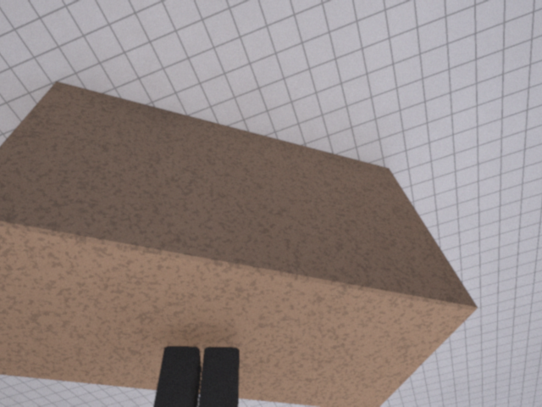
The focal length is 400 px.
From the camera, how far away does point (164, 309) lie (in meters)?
0.107

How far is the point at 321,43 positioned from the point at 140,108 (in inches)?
2.76

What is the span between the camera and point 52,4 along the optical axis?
5.04 inches

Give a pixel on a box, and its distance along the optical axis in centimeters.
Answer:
[193, 257], 9.7 centimeters

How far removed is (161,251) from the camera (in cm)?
9.5

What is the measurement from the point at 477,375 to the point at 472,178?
0.610 ft

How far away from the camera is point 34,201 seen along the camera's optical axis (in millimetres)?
93

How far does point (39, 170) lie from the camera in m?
0.102

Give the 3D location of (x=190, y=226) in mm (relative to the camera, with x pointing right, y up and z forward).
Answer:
(-21, -6, 105)

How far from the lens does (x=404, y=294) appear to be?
114 millimetres

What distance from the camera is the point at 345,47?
0.148 meters

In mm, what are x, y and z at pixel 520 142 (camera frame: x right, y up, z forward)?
(108, 26, 182)

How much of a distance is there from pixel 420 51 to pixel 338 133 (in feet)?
0.138

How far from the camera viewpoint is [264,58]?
14.7 centimetres

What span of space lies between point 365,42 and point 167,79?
7.3cm
